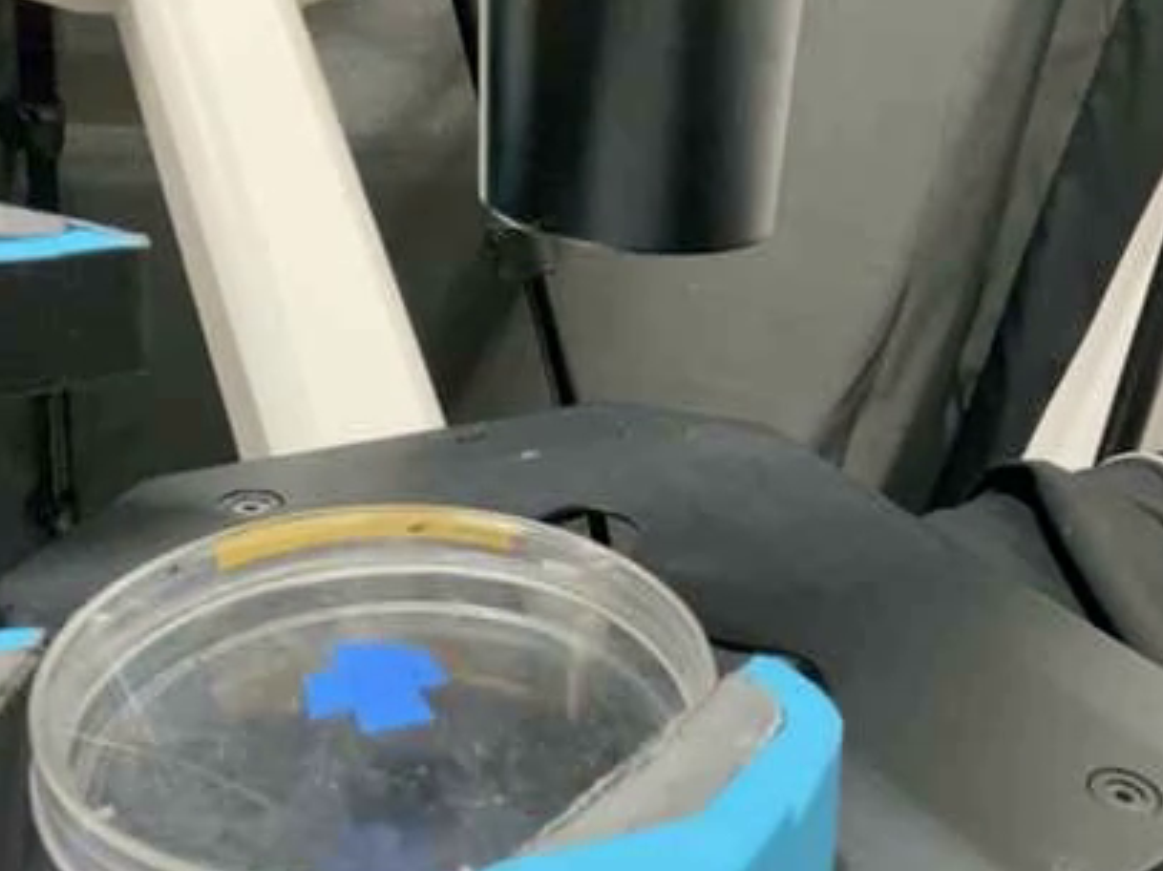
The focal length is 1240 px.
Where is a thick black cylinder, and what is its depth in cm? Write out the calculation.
Location: (643, 67)
Edge pixels: (471, 74), (792, 74)
Size in the image = 792 - 471 = 321 px
Physical size ~ 4.7 cm
Distance = focal length * physical size / size in the image = 1240 * 4.7 / 321 = 18.2 cm
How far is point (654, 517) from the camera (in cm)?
27.9
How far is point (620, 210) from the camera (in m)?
0.179
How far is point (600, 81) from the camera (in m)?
0.171
